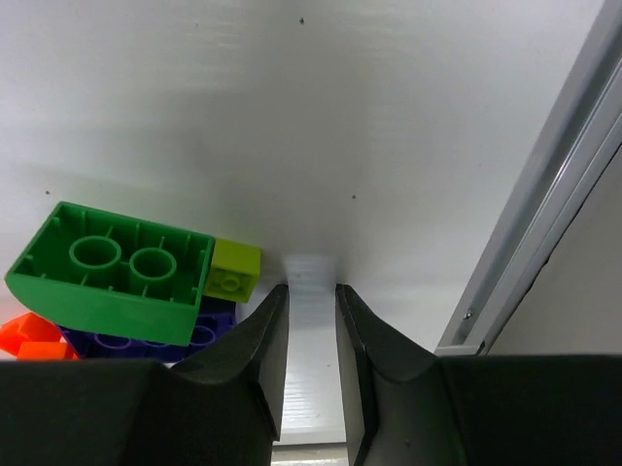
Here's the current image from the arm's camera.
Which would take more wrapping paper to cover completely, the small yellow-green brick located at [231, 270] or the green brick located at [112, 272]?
the green brick
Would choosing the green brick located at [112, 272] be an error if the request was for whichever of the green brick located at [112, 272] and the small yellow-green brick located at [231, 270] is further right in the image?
yes
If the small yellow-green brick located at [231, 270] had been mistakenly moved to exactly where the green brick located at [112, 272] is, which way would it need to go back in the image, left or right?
right
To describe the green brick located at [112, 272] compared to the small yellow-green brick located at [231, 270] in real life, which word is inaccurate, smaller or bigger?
smaller
